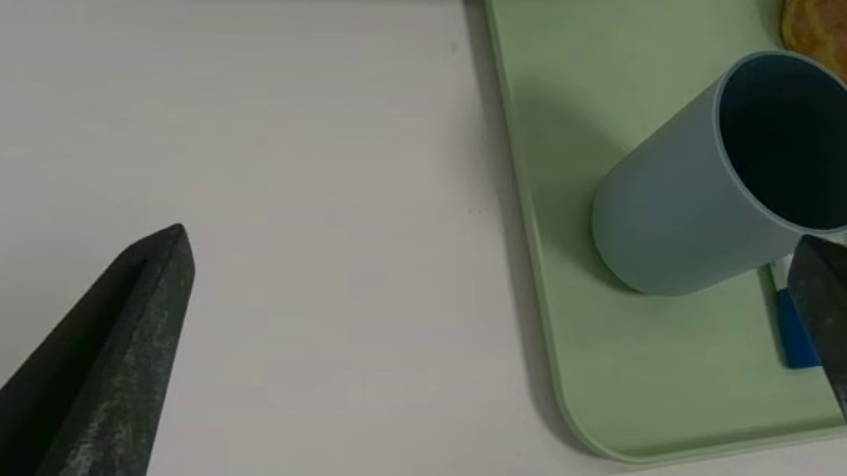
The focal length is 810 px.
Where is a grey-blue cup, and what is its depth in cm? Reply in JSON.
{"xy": [746, 209], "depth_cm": 27.4}
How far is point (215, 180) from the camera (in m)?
0.328
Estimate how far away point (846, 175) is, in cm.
30.0
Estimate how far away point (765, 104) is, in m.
0.315
